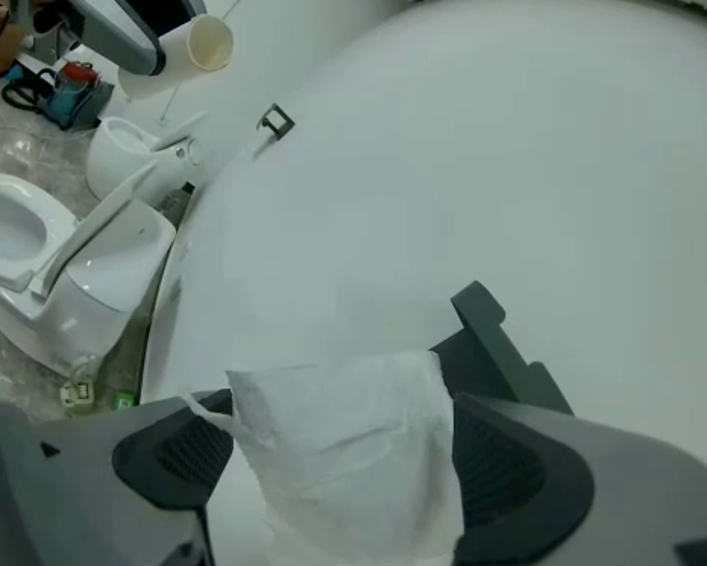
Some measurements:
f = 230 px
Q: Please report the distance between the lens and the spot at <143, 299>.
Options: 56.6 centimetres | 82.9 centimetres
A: 82.9 centimetres
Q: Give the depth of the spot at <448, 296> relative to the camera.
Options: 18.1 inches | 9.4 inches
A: 9.4 inches
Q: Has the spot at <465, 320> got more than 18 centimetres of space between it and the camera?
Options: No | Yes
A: No
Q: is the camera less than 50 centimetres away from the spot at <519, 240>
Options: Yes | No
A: Yes
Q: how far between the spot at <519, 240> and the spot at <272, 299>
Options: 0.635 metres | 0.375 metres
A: 0.375 metres
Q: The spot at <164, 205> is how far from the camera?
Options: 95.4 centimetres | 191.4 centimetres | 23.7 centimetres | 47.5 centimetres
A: 95.4 centimetres
